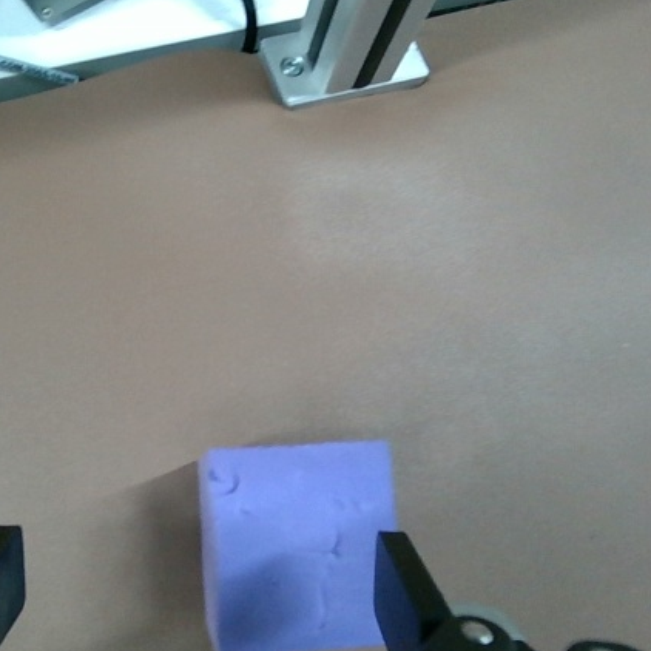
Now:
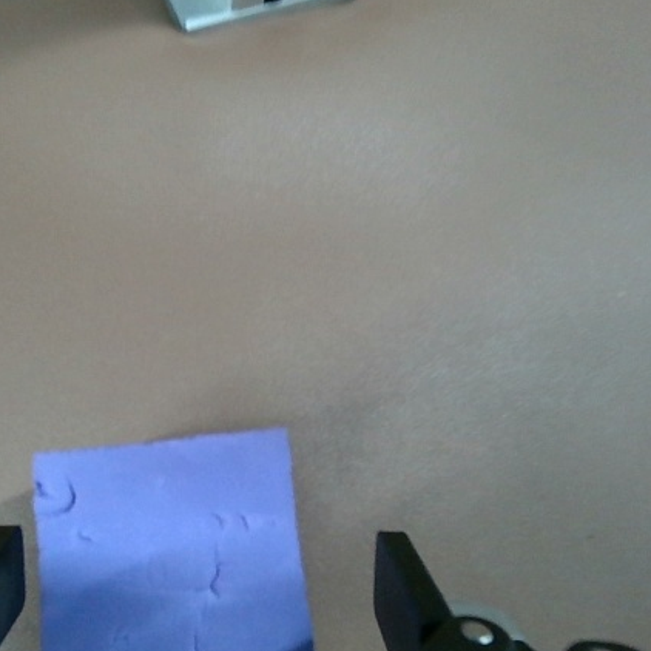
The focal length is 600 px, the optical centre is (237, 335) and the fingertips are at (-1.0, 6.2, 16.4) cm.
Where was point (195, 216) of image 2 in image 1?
[291, 262]
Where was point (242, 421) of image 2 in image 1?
[327, 430]
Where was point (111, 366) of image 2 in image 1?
[225, 379]
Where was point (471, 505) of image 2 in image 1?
[500, 507]
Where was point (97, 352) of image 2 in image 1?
[214, 367]
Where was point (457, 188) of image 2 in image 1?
[500, 250]
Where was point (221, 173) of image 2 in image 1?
[312, 227]
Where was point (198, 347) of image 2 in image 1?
[293, 369]
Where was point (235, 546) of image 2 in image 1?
[351, 523]
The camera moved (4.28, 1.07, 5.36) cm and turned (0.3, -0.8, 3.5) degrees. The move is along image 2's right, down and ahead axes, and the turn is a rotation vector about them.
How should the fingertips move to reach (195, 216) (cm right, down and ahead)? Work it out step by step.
Same point in image 1: (291, 262)
Lens distortion: small
Corrected for the turn = (291, 262) rotated by (-0.3, 0.8, -3.5) degrees = (295, 262)
Parallax in x = 295 - 195 = 100 px
Pixels from centre = 295 - 237 = 58 px
Depth = (focal length * move right - pixels from centre * move ahead) / parallax = (600 * 4.28 - 58 * 5.36) / 100 = (2568 - 310.88) / 100 = 2257.12 / 100 = 22.6 cm
Right of the camera = (x - centre x) * depth / focal length = (195 - 237) * 22.6 / 600 = -1.6 cm
Down from the camera = (y - centre y) * depth / focal length = (216 - 335) * 22.6 / 600 = -4.5 cm
From the fingertips = (right, down, depth) - fingertips = (-1.6, -4.5, 22.6) - (-1.0, 6.2, 16.4) = (-0.6, -10.7, 6.2) cm
Would the fingertips close on that exact spot? no
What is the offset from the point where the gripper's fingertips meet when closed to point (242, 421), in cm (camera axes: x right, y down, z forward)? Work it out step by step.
Same point in image 1: (327, 430)
Lens distortion: small
Corrected for the turn = (327, 430) rotated by (-0.3, 0.8, -3.5) degrees = (341, 427)
Parallax in x = 341 - 242 = 99 px
Pixels from centre = 341 - 237 = 104 px
Depth = (focal length * move right - pixels from centre * move ahead) / parallax = (600 * 4.28 - 104 * 5.36) / 99 = (2568 - 557.44) / 99 = 2010.56 / 99 = 20.3 cm
Right of the camera = (x - centre x) * depth / focal length = (242 - 237) * 20.3 / 600 = 0.2 cm
Down from the camera = (y - centre y) * depth / focal length = (421 - 335) * 20.3 / 600 = 2.9 cm
From the fingertips = (right, down, depth) - fingertips = (0.2, 2.9, 20.3) - (-1.0, 6.2, 16.4) = (1.2, -3.3, 3.9) cm
Would the fingertips close on that exact spot? no
